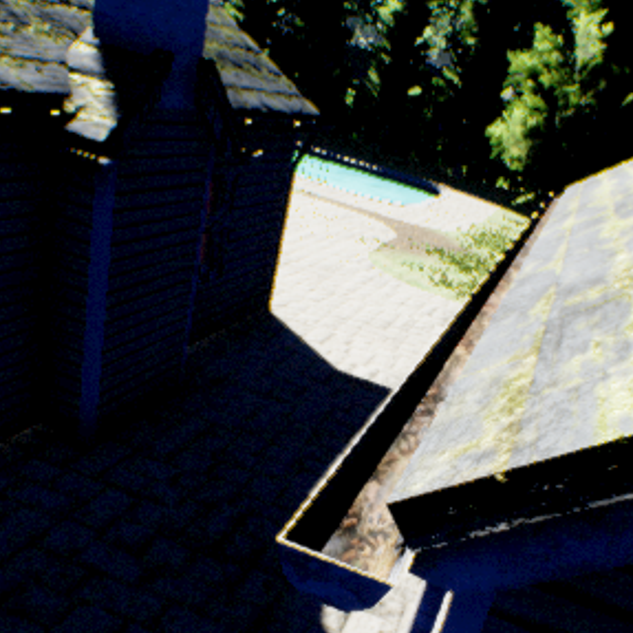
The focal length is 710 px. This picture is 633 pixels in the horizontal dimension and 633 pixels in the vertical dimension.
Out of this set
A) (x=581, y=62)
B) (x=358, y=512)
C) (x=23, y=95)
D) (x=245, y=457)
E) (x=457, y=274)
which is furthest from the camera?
(x=581, y=62)

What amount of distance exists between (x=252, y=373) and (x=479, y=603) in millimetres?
8631

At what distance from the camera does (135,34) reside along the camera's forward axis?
727 cm

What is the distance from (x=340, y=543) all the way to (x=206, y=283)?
376 inches

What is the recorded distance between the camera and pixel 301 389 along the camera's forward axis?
10522 millimetres

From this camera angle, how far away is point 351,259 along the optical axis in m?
19.0

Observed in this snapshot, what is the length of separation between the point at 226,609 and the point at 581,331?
15.2ft

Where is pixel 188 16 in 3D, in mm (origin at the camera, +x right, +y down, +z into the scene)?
(-1190, -2832, 7706)

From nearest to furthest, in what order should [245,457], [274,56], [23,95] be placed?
[23,95] < [245,457] < [274,56]

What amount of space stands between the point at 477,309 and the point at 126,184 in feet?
14.8

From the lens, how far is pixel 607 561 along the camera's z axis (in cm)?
148

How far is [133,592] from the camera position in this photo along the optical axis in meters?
5.86

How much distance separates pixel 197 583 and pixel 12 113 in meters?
4.08

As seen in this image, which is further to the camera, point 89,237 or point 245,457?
point 245,457

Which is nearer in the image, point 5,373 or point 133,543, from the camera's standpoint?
point 133,543

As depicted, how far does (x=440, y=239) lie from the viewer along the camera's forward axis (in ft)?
81.1

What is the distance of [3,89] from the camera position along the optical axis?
20.4ft

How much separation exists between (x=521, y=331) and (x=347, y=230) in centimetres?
1978

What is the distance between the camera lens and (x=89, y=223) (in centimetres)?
733

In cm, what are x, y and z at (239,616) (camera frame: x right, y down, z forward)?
(-66, 259, 580)

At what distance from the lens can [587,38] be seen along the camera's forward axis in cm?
3213

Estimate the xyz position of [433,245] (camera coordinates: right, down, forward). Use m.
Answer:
(3.84, -2.09, 23.04)

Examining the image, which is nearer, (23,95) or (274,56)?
(23,95)
